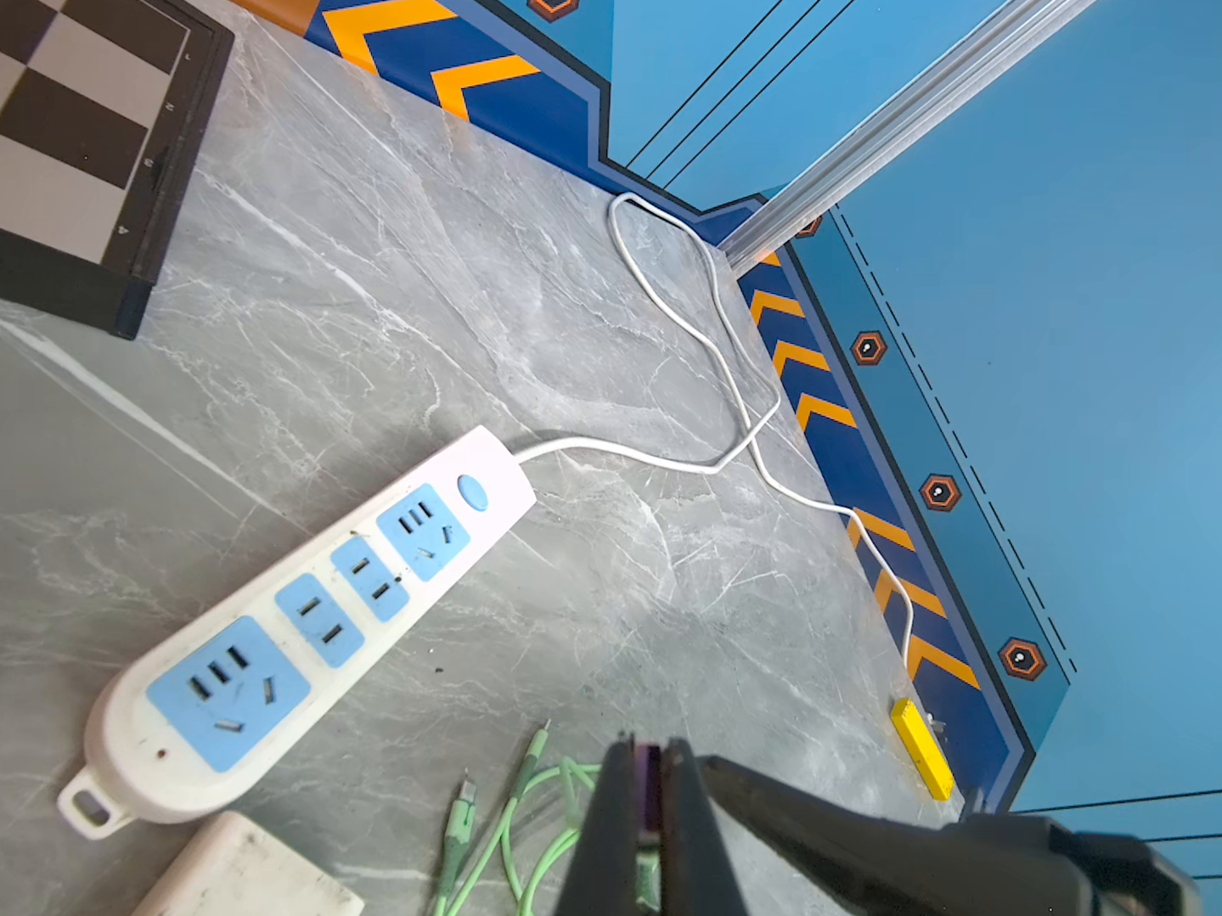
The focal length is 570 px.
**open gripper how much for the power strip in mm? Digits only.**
49

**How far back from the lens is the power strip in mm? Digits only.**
207

